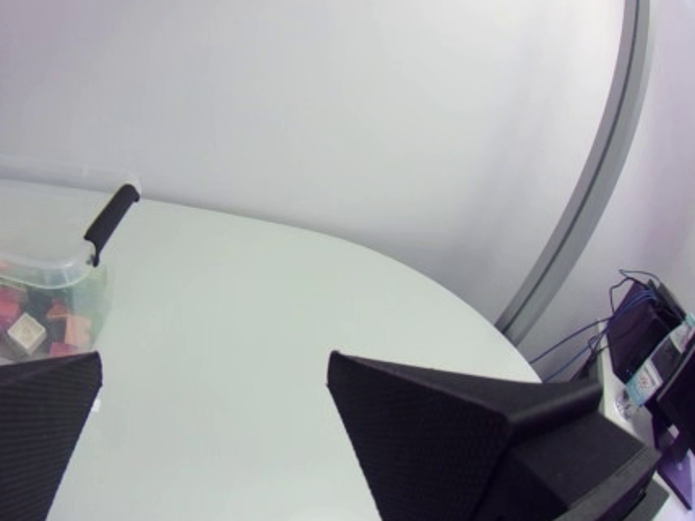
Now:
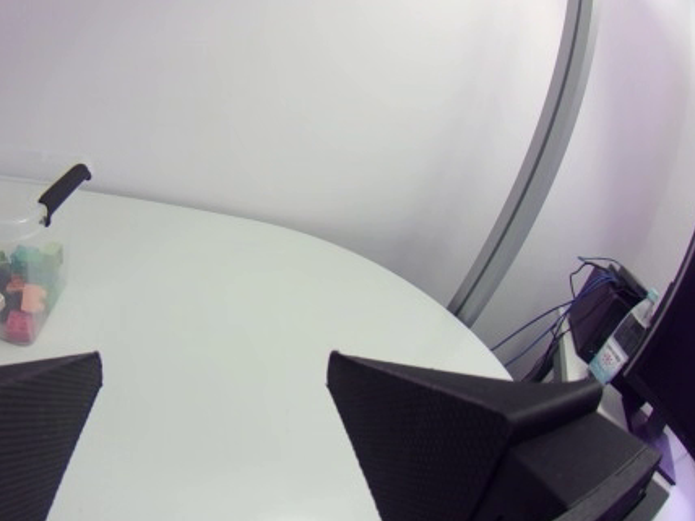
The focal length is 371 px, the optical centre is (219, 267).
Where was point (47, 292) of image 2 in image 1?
[93, 321]
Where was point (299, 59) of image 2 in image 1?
[354, 60]
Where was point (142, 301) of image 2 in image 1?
[193, 325]
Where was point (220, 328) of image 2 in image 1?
[275, 356]
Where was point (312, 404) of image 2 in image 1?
hidden
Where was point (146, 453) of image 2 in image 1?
[202, 497]
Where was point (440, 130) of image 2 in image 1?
[495, 138]
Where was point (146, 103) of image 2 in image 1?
[192, 104]
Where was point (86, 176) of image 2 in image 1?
[135, 197]
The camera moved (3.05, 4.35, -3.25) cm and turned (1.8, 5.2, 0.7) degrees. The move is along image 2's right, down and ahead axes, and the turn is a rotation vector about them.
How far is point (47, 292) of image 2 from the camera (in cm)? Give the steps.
Same point in image 1: (93, 321)
Lens distortion: too large to triangulate
Estimated depth ≈ 40.0 cm
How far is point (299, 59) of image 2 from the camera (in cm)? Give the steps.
Same point in image 1: (354, 60)
Lens distortion: too large to triangulate
Estimated depth ≈ 59.8 cm
